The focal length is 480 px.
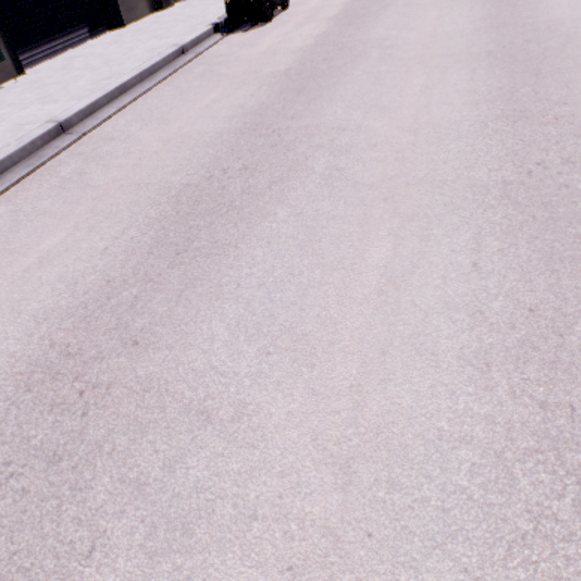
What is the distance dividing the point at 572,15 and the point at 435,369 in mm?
9967

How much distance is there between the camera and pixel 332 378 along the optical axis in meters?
3.34

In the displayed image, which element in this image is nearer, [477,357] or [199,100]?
[477,357]

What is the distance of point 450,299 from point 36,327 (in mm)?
3599

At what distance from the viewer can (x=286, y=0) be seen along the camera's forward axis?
15.2 metres

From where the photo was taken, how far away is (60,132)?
8.33m

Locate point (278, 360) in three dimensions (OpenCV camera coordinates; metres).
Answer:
(-0.09, 0.53, 3.54)

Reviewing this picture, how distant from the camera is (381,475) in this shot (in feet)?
8.97

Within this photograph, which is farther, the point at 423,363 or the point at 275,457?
the point at 423,363

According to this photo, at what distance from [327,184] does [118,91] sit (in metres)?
6.39

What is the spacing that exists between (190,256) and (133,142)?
152 inches

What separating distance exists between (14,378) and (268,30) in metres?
12.3

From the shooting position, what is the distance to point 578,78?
709cm

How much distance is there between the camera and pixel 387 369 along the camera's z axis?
11.0ft

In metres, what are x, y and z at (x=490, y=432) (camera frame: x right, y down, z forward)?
(1.19, 0.85, 2.86)

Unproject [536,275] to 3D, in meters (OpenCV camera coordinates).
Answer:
(1.97, -0.12, 3.89)

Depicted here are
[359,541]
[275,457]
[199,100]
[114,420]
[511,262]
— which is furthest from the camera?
[199,100]

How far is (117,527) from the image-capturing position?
2691 mm

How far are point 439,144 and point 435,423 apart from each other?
4.18 meters

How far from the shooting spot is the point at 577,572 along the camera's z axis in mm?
2239

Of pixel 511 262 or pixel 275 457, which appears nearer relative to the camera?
pixel 275 457

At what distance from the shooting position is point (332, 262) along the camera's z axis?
4.42m

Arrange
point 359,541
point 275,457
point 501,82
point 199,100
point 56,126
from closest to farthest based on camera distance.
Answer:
point 359,541 < point 275,457 < point 501,82 < point 56,126 < point 199,100
